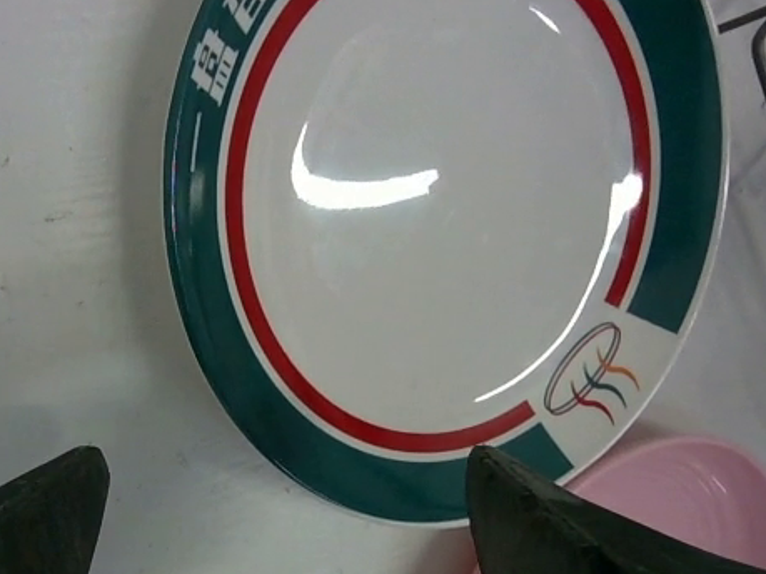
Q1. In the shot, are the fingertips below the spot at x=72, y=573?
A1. No

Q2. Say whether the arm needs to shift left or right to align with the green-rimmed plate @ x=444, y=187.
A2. Right

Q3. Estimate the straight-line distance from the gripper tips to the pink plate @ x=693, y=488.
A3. Approx. 9.1 inches

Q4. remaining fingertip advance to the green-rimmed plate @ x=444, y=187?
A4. Approx. 3.8 inches

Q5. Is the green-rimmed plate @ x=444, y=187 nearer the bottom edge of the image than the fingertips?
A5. No

